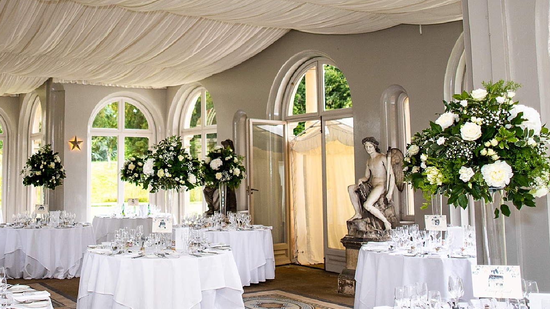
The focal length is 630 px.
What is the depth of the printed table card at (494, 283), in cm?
299.8
